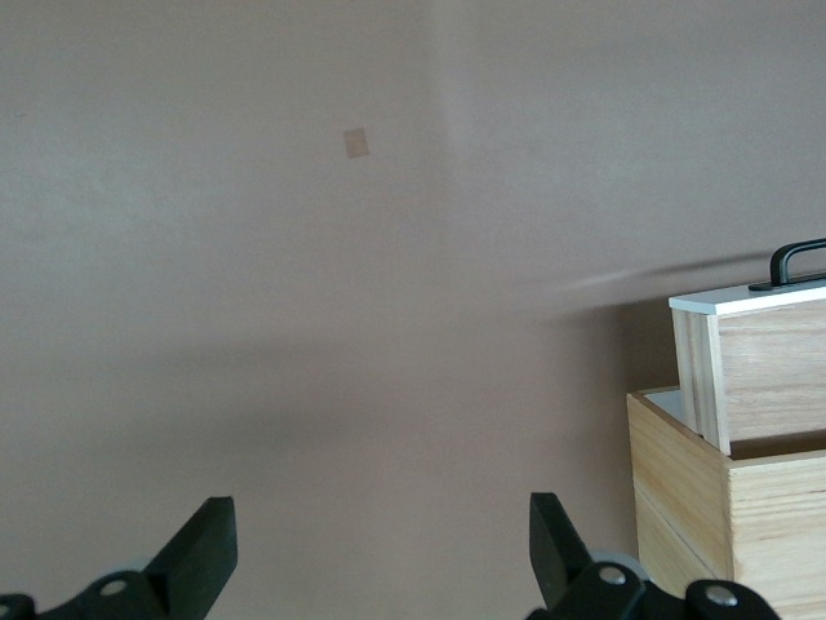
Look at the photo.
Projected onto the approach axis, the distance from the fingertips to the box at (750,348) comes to 291 millimetres.
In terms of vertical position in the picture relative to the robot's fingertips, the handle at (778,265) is further up.
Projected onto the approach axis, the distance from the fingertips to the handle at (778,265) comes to 262 millimetres.
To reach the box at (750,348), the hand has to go right.
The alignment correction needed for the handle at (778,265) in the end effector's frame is 314 millimetres to the right and 82 millimetres up.
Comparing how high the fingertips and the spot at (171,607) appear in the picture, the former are higher.
